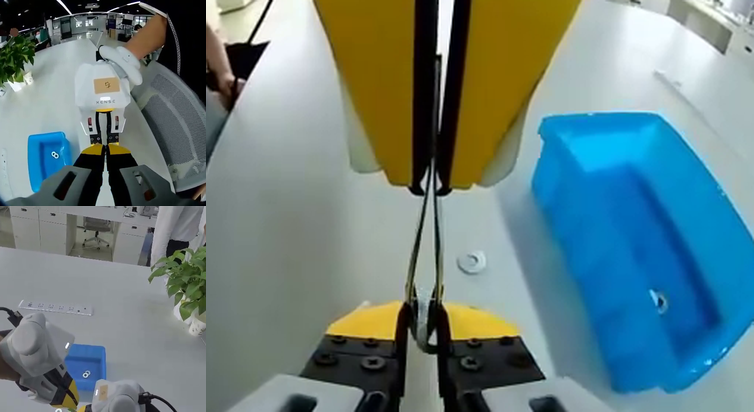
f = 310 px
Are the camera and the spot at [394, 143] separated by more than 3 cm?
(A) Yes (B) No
A
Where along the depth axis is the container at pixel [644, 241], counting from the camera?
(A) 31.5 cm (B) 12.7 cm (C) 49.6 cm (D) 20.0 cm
D
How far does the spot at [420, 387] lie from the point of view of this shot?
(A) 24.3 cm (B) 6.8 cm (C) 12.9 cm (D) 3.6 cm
C
